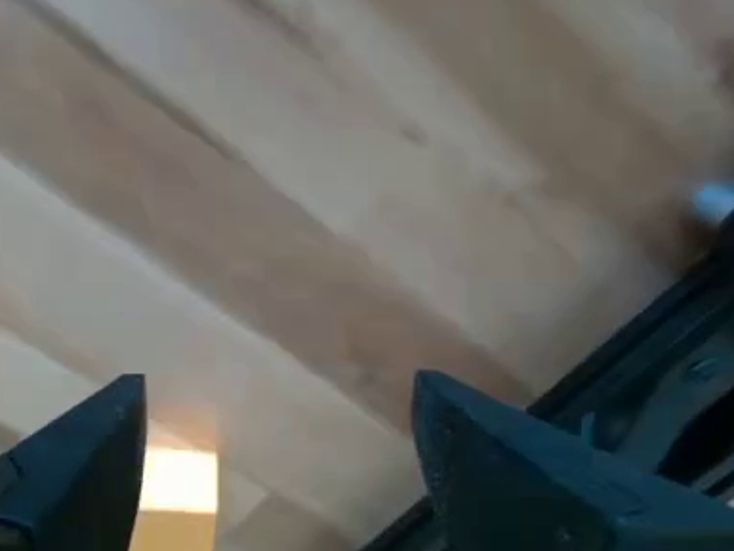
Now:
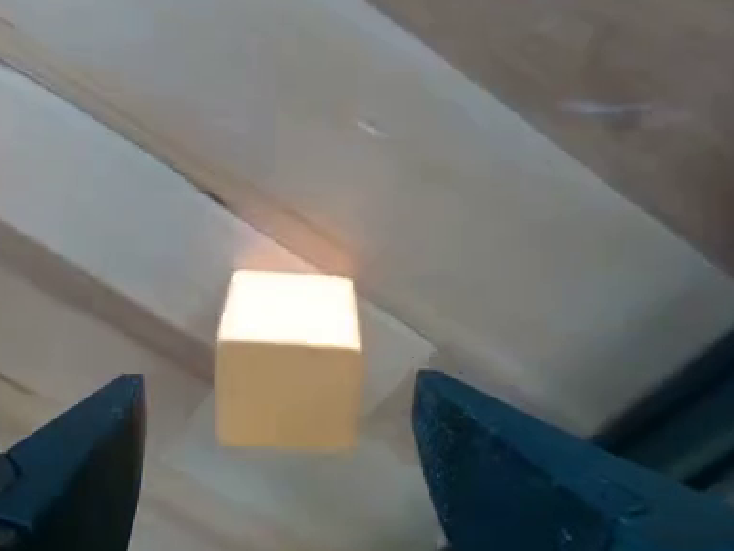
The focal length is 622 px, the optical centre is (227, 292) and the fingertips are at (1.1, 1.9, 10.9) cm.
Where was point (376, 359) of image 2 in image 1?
[231, 503]
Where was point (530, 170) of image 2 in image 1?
[319, 398]
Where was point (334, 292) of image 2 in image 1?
[205, 463]
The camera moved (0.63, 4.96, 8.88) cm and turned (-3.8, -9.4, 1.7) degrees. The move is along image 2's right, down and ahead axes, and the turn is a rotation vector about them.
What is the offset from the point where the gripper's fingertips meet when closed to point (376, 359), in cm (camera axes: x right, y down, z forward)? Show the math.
In image 1: (231, 503)
Lens distortion: small
With the camera's turn undone = (231, 503) rotated by (3.8, 9.4, -1.7) degrees = (339, 459)
Disparity in y = 459 - 359 = 100 px
Pixels from centre = 459 - 292 = 167 px
Depth = (focal length * move down - pixels from centre * move ahead) / disparity = (622 * 4.96 - 167 * 8.88) / 100 = (3085.12 - 1482.96) / 100 = 1602.16 / 100 = 16.0 cm
Right of the camera = (x - centre x) * depth / focal length = (376 - 227) * 16.0 / 622 = 3.8 cm
Down from the camera = (y - centre y) * depth / focal length = (359 - 292) * 16.0 / 622 = 1.7 cm
From the fingertips = (right, down, depth) - fingertips = (3.8, 1.7, 16.0) - (1.1, 1.9, 10.9) = (2.7, -0.2, 5.1) cm
Between the fingers? no
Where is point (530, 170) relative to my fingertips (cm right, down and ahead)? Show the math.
In image 1: (319, 398)
Lens distortion: small
With the camera's turn undone = (319, 398) rotated by (3.8, 9.4, -1.7) degrees = (428, 355)
Disparity in y = 355 - 170 = 185 px
Pixels from centre = 355 - 292 = 63 px
Depth = (focal length * move down - pixels from centre * move ahead) / disparity = (622 * 4.96 - 63 * 8.88) / 185 = (3085.12 - 559.44) / 185 = 2525.68 / 185 = 13.7 cm
Right of the camera = (x - centre x) * depth / focal length = (530 - 227) * 13.7 / 622 = 6.7 cm
Down from the camera = (y - centre y) * depth / focal length = (170 - 292) * 13.7 / 622 = -2.7 cm
From the fingertips = (right, down, depth) - fingertips = (6.7, -2.7, 13.7) - (1.1, 1.9, 10.9) = (5.6, -4.6, 2.8) cm
Between the fingers? no
